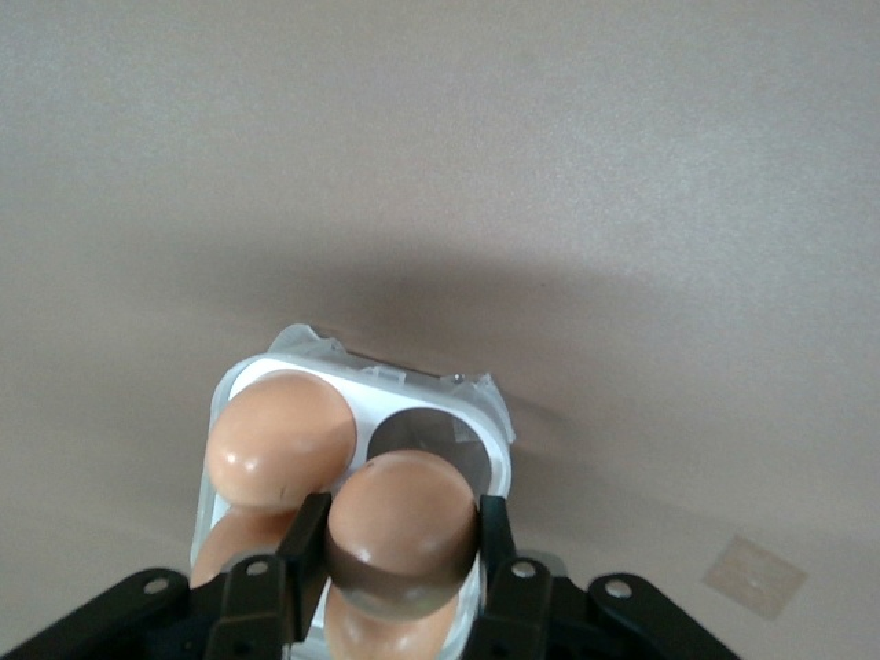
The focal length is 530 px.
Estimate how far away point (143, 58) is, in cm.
19.9
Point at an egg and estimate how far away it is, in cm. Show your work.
Position in the image: (282, 440)
Endpoints: (214, 484), (345, 399)
Size in pixels = sqrt((345 - 214)**2 + (484 - 399)**2) = 156 px
Physical size ~ 4.3 cm
Depth = focal length * physical size / size in pixels = 530 * 4.3 / 156 = 14.6 cm
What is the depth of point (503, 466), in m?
0.17
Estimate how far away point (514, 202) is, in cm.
18.7
